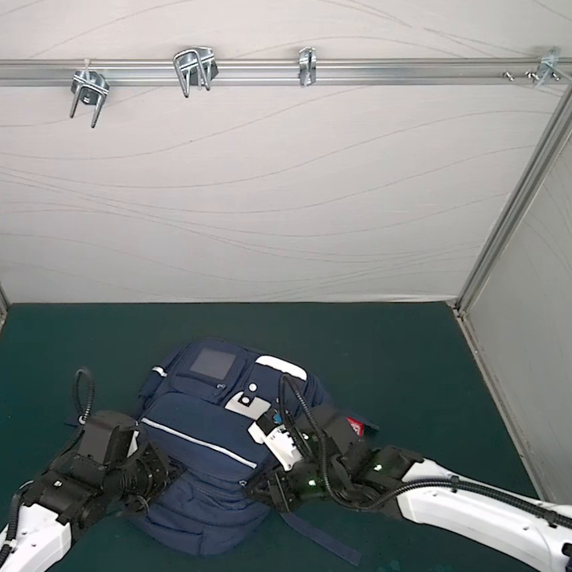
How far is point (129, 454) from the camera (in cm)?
67.6
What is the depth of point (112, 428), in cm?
62.0
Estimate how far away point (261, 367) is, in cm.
103.3
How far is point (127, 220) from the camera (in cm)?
108.1
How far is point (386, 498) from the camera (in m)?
0.58
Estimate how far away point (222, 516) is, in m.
0.79
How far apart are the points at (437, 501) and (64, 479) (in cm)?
44.1
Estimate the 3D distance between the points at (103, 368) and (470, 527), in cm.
82.6
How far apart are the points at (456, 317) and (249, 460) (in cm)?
74.8
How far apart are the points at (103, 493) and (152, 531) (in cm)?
25.1
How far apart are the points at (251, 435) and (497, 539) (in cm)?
35.9
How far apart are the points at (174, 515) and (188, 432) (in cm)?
14.5
